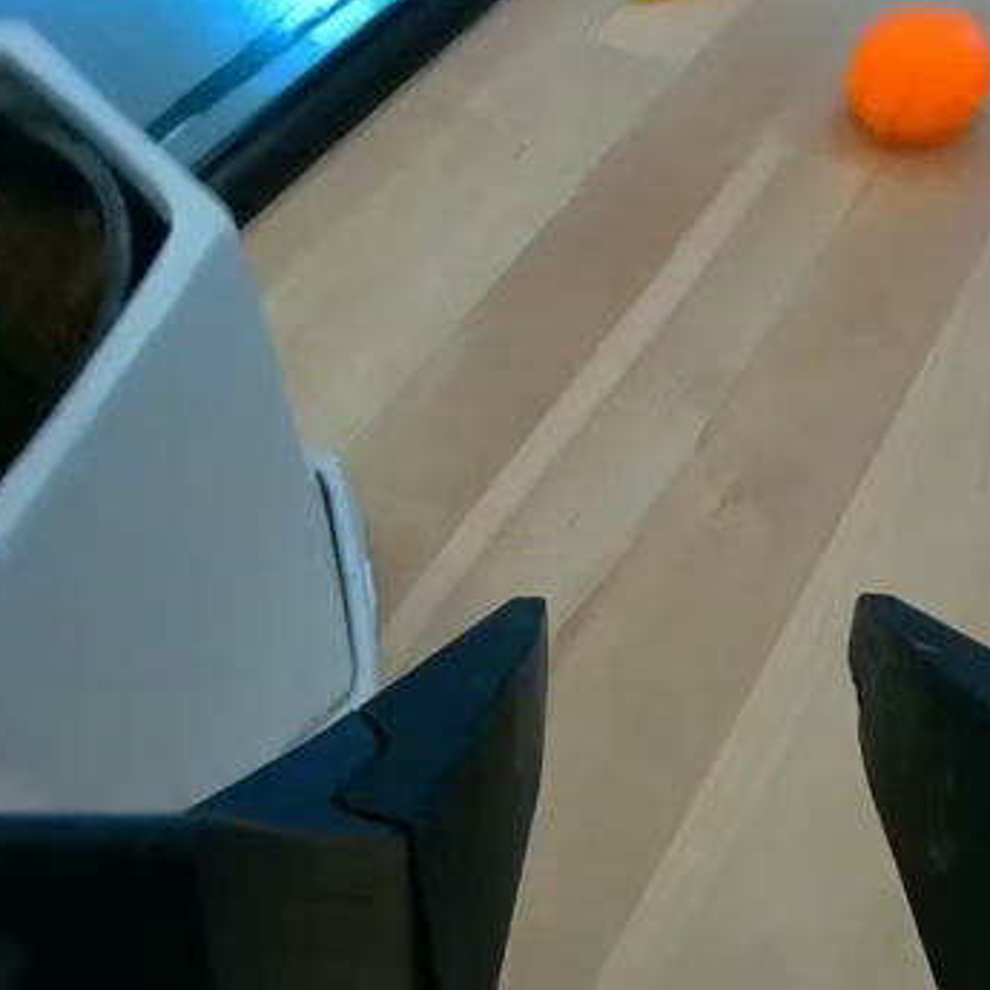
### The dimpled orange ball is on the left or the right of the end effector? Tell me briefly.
Right, no doubt.

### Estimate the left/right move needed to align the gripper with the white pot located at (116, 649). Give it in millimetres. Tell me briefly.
Probably 84 millimeters left.

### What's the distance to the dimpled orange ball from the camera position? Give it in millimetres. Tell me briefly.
Estimated at 335 millimeters.

